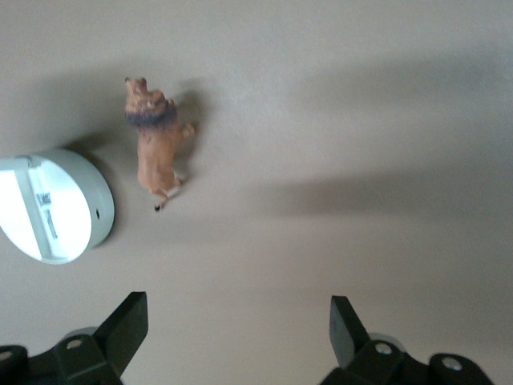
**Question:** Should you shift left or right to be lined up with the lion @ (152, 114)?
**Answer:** Left.

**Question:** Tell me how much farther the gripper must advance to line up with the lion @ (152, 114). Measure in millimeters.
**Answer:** 68 millimeters.

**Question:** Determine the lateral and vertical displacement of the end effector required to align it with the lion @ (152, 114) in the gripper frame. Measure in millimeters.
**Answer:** 66 millimeters to the left / 115 millimeters up.

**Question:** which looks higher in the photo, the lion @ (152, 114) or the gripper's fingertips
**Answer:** The lion @ (152, 114).

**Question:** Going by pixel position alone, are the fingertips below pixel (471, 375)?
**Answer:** No.

